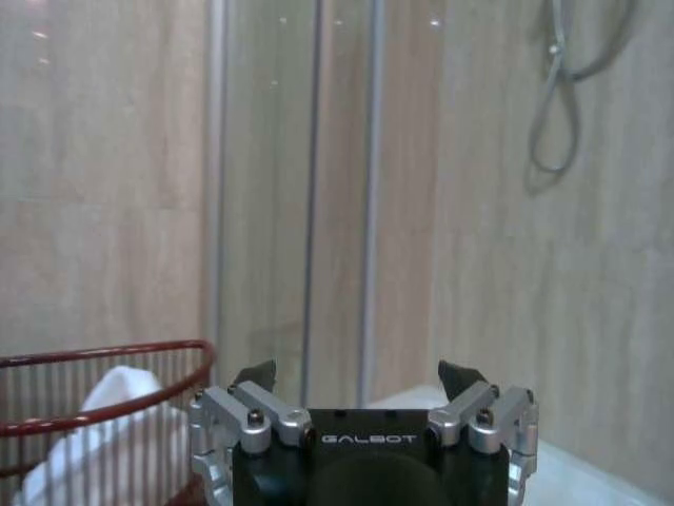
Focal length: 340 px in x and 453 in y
**Question:** Which has more distance from the camera: pixel x=553, y=402 or pixel x=221, y=179? Reply in plain English.
**Answer:** Probably pixel x=553, y=402.

**Question:** Which one's further back, pixel x=558, y=187 or pixel x=86, y=66? Reply in plain English.
**Answer:** Pixel x=558, y=187 is farther.

**Question:** How far from the camera would you say pixel x=31, y=30 is? Reply in plain English.
**Answer:** Approximately 60.1 centimetres.

**Question:** Judging from the image, how far is pixel x=513, y=30 from pixel x=86, y=66? Reply in plain English.
**Answer:** I get 116.0 centimetres.

